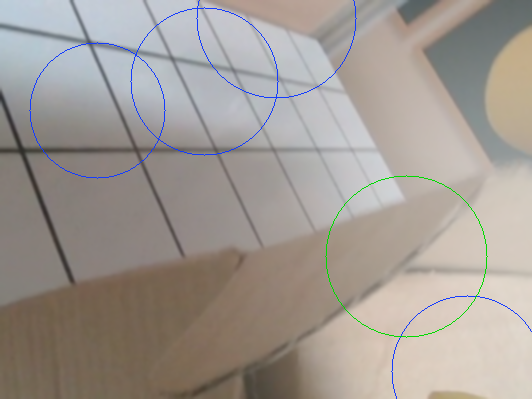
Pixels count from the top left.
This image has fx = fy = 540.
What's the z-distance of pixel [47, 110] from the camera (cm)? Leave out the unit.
35.2
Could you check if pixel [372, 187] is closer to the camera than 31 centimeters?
no
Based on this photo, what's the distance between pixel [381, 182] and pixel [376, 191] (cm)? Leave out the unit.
3.1
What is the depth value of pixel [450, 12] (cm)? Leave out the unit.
83.0
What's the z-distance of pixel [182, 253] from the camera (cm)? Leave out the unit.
38.8
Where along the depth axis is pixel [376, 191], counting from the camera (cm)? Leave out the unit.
73.8
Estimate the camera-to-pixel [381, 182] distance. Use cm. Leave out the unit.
76.4
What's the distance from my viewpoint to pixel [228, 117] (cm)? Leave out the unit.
53.5
